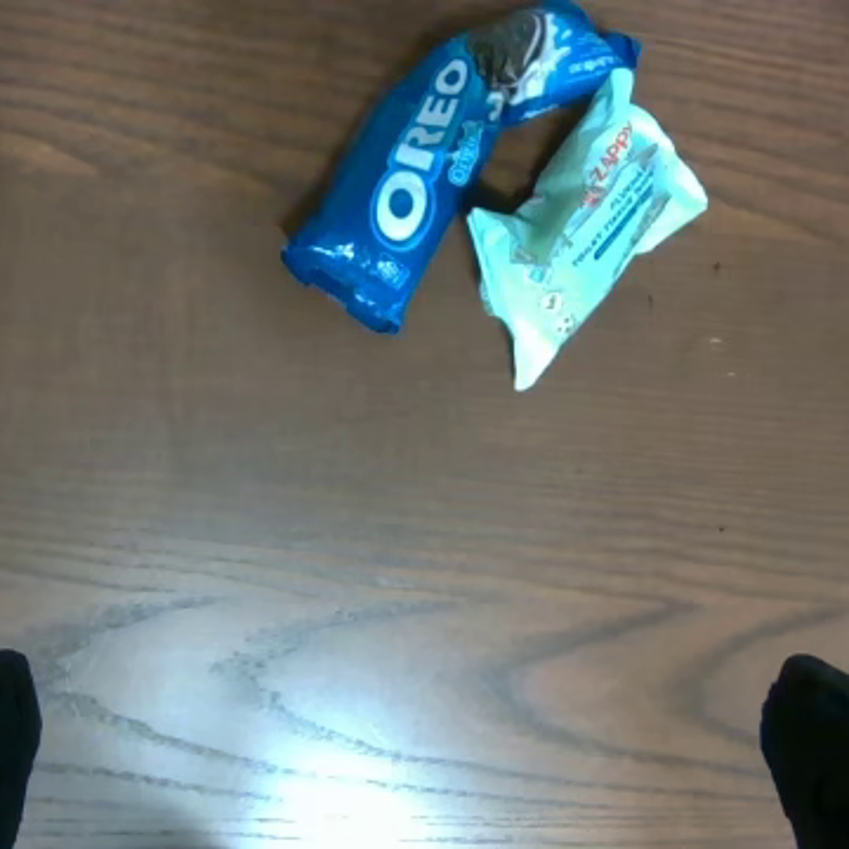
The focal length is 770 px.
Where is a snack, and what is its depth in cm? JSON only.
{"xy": [619, 192], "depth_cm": 32.0}
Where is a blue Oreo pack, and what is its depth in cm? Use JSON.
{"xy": [529, 62], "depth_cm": 31.7}
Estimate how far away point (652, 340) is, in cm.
37.0
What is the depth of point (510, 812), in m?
0.359
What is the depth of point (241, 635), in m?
0.343
